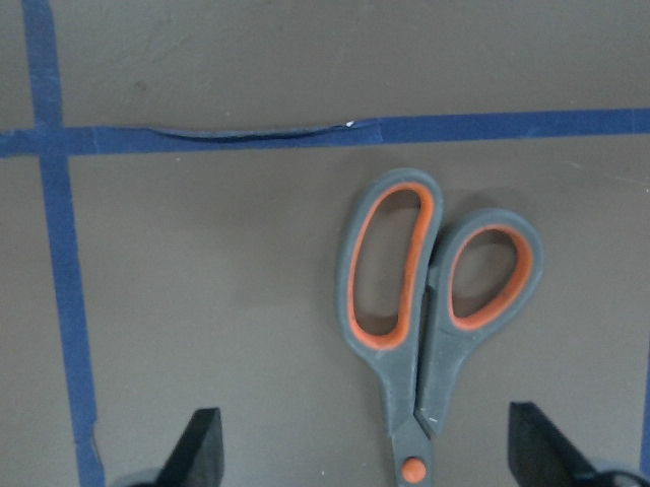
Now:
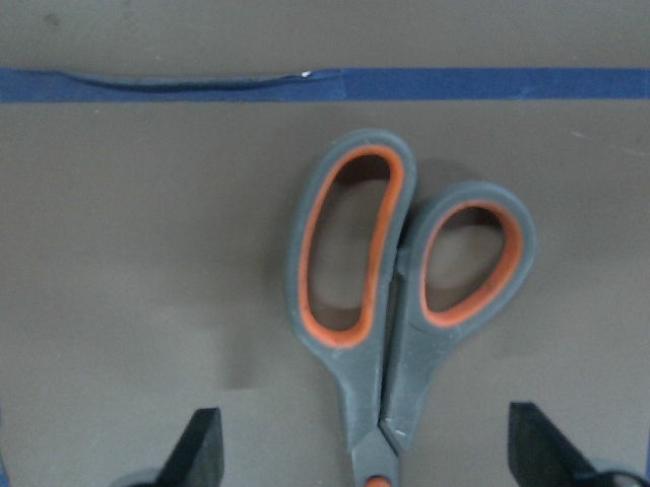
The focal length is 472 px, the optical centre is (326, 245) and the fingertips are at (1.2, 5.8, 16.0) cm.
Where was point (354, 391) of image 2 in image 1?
[394, 386]
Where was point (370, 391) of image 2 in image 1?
[407, 385]
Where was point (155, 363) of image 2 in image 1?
[226, 365]
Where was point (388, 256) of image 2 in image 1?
[421, 273]
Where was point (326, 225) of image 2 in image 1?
[369, 247]
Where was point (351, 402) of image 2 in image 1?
[392, 395]
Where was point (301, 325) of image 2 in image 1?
[350, 332]
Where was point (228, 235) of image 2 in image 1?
[286, 258]
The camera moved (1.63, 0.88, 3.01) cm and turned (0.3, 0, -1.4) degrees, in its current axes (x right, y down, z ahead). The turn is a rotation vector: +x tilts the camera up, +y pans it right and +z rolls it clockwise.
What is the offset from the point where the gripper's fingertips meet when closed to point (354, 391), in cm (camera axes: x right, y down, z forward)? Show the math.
In image 1: (394, 386)
Lens distortion: small
Without the rotation = (394, 386) rotated by (-0.3, 0, 1.4) degrees = (391, 390)
Parallax in x = 391 − 354 = 37 px
Pixels from centre = 391 − 326 = 65 px
Depth = (focal length × move right − pixels from centre × move ahead) / parallax = (472 × 1.63 − 65 × 3.01) / 37 = (769.36 − 195.65) / 37 = 573.71 / 37 = 15.5 cm
Right of the camera = (x − centre x) × depth / focal length = (354 − 326) × 15.5 / 472 = 0.9 cm
Down from the camera = (y − centre y) × depth / focal length = (391 − 245) × 15.5 / 472 = 4.8 cm
From the fingertips = (right, down, depth) − fingertips = (0.9, 4.8, 15.5) − (1.2, 5.8, 16.0) = (-0.3, -1.0, -0.5) cm
Between the fingers? maybe
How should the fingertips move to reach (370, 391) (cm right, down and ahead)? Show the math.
In image 1: (407, 385)
Lens distortion: small
Without the rotation = (407, 385) rotated by (-0.3, 0, 1.4) degrees = (404, 390)
Parallax in x = 404 − 370 = 34 px
Pixels from centre = 404 − 326 = 78 px
Depth = (focal length × move right − pixels from centre × move ahead) / parallax = (472 × 1.63 − 78 × 3.01) / 34 = (769.36 − 234.78) / 34 = 534.58 / 34 = 15.7 cm
Right of the camera = (x − centre x) × depth / focal length = (370 − 326) × 15.7 / 472 = 1.5 cm
Down from the camera = (y − centre y) × depth / focal length = (391 − 245) × 15.7 / 472 = 4.9 cm
From the fingertips = (right, down, depth) − fingertips = (1.5, 4.9, 15.7) − (1.2, 5.8, 16.0) = (0.3, -0.9, -0.3) cm
Between the fingers? yes
